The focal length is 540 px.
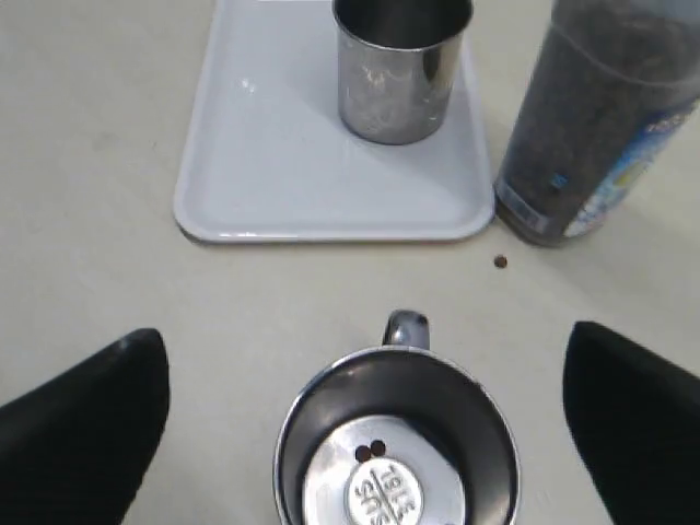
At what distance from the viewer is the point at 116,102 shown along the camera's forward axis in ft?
1.29

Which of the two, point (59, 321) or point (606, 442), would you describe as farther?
point (59, 321)

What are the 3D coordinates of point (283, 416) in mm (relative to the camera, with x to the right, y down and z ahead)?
(-32, 87, 268)

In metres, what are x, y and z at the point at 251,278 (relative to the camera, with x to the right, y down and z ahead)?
(-0.057, 0.021, 0.311)

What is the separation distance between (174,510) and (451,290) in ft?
0.58

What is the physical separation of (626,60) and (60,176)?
328 millimetres

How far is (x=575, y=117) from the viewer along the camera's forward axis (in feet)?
0.81

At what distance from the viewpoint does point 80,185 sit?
34.9 cm

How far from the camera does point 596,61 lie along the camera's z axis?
0.22 m

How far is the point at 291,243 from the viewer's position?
1.065 feet

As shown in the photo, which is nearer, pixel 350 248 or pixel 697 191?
pixel 350 248

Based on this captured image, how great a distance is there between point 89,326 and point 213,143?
14.4cm

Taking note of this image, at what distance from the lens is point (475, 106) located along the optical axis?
15.13 inches

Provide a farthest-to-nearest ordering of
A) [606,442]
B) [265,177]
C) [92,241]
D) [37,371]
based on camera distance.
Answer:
[265,177] → [92,241] → [37,371] → [606,442]

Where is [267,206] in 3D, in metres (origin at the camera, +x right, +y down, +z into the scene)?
(-0.051, -0.022, 0.340)

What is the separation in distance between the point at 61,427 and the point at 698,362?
309mm

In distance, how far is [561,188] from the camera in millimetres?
279

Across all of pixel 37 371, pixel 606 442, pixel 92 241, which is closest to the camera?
pixel 606 442

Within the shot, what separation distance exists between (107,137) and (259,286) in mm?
164

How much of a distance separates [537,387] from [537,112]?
5.46 inches

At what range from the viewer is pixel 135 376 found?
102mm

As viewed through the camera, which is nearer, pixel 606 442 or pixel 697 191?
pixel 606 442

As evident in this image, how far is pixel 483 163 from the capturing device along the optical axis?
351 millimetres
